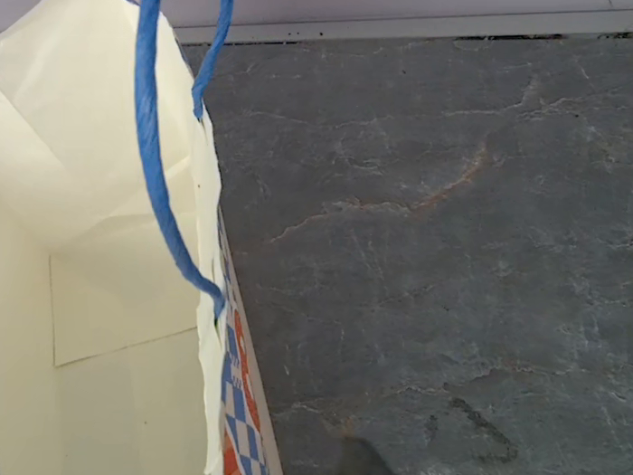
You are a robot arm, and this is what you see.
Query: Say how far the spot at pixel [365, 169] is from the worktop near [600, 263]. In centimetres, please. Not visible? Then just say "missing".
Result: 16.0
